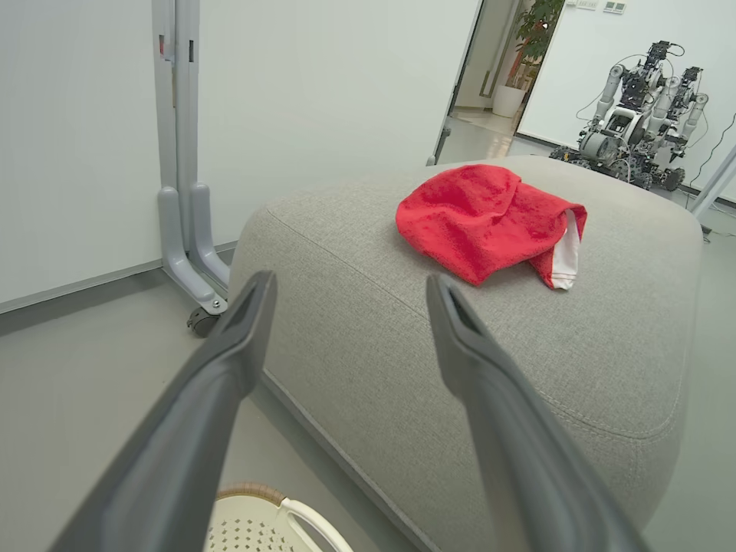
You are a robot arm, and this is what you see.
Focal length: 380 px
The spot at pixel column 228, row 106 is how far from the camera in inches? Round it.

Approximately 28 inches.

Depth of the spot at pixel column 143, row 185 from the viewer in inches? Round it.

Estimated at 26 inches.

From where the camera stands, is the spot at pixel column 76, row 247 or the spot at pixel column 678, row 116 closer?

That's the spot at pixel column 76, row 247.

Where along the depth axis is the spot at pixel column 221, row 155, counting from the camera in inches? Round it.

30 inches from the camera.

distance camera the spot at pixel column 703, row 528
Report lengths in inches. Round it.

It's about 25 inches away.

